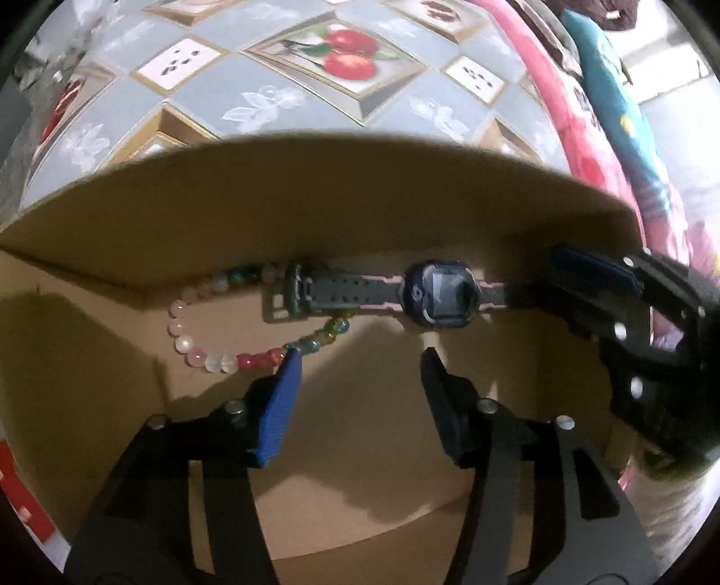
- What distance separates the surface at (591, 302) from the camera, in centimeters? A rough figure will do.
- 10 centimeters.
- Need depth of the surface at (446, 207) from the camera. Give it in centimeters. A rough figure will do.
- It's 10 centimeters away.
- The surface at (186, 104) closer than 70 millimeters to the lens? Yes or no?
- No
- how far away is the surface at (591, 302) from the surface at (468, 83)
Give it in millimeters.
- It comes to 253 millimeters.
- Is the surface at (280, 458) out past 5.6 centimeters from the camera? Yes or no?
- Yes
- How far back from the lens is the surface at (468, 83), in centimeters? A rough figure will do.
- About 22 centimeters.
